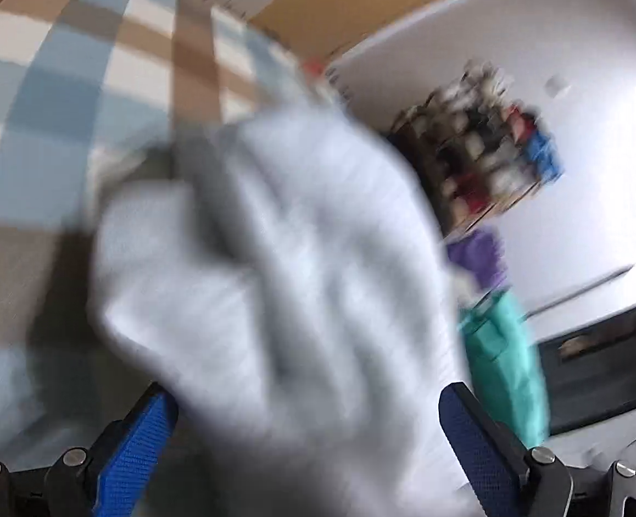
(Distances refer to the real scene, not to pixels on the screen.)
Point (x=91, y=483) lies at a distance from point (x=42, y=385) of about 8 centimeters.
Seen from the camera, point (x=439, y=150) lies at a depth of 136 centimeters.
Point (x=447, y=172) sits 134 centimeters from the camera.
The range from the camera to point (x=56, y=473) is 5 centimeters.
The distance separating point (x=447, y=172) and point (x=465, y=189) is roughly 11 centimeters.
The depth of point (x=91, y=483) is 5 centimeters.
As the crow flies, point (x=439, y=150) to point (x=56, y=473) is 153 centimeters.
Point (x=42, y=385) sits 10 centimeters from the camera.
